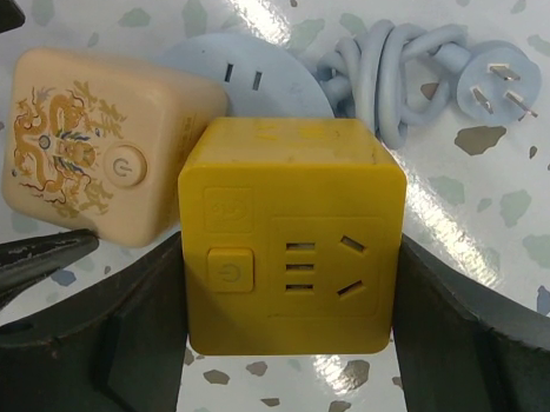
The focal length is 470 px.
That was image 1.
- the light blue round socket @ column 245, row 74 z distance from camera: 7.6 inches
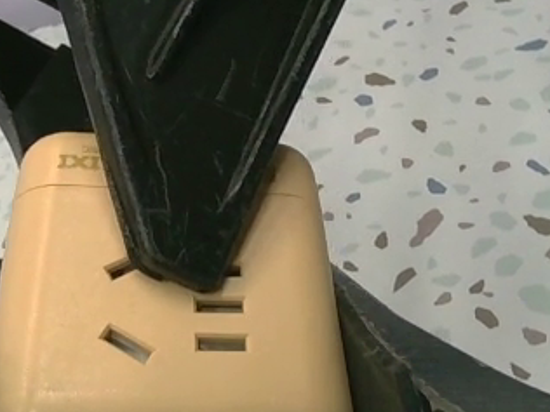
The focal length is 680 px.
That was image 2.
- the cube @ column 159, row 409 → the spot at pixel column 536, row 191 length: 13.6 inches
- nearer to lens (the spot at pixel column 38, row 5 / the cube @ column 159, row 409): the cube @ column 159, row 409
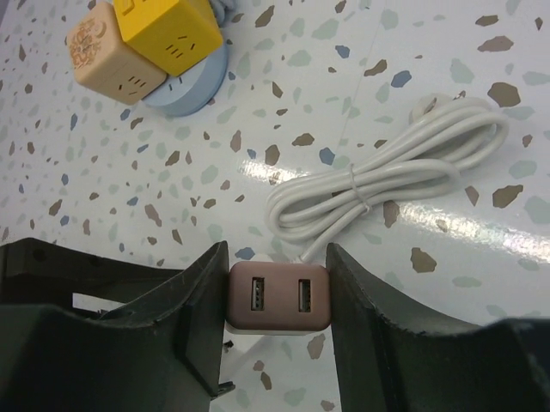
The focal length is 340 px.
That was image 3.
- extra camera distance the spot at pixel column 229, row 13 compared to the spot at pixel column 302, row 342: 3.1 inches
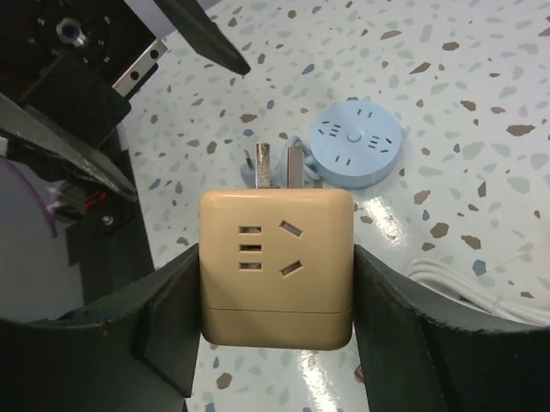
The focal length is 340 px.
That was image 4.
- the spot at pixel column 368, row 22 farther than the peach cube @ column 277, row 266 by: 14.0 inches
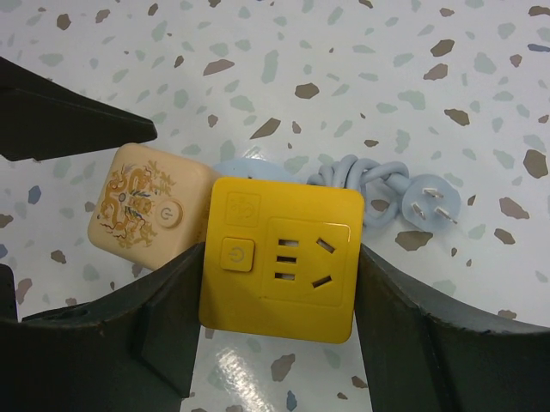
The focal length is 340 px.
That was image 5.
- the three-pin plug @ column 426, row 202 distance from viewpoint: 8.6 inches
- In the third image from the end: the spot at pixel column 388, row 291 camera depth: 3.6 inches
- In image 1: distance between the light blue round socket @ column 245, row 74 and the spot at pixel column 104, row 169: 3.0 inches
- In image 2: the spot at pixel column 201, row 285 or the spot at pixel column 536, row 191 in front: the spot at pixel column 201, row 285
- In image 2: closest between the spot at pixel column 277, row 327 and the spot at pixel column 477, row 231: the spot at pixel column 277, row 327
